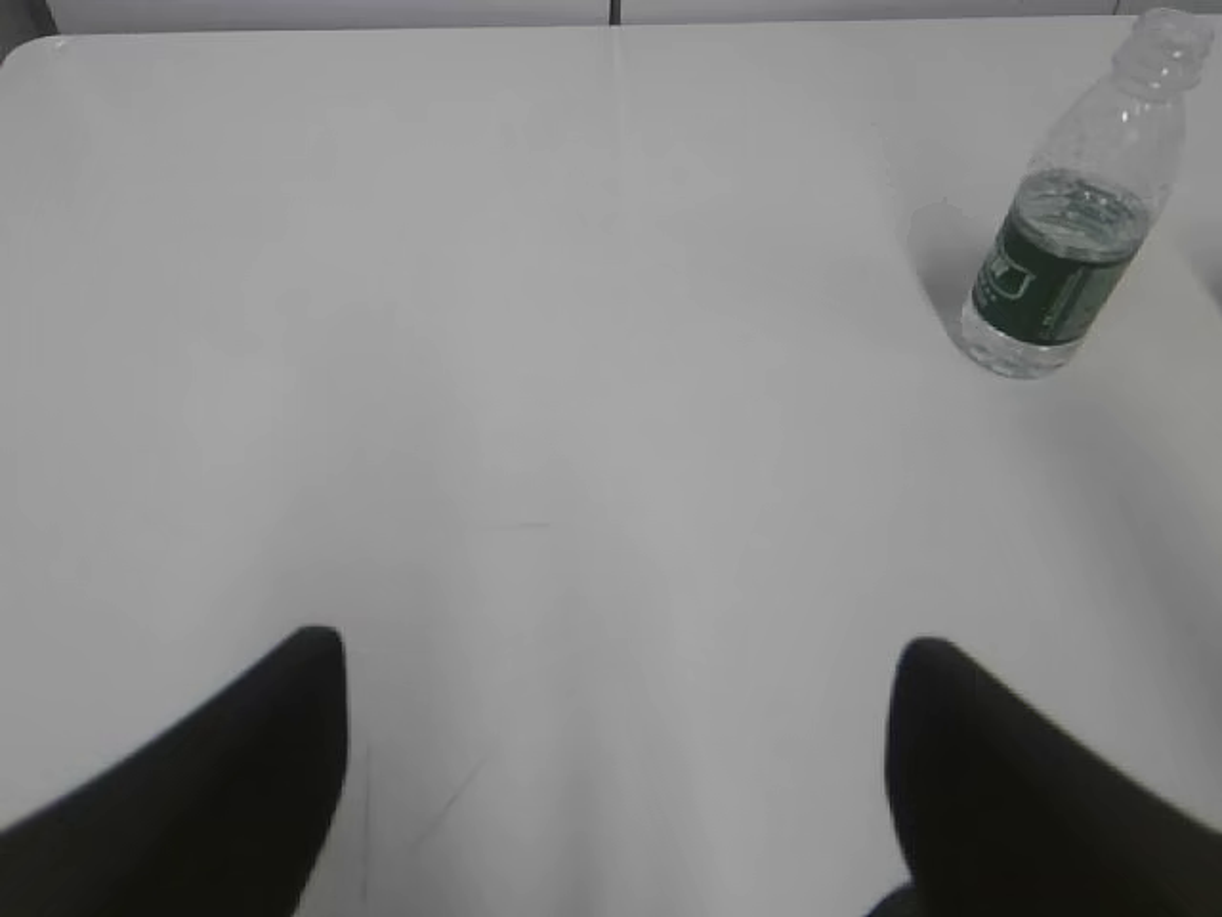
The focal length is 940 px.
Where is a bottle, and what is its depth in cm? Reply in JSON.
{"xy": [1100, 172], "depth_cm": 39.0}
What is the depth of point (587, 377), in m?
0.458
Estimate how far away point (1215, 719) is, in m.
0.355
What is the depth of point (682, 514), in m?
0.408
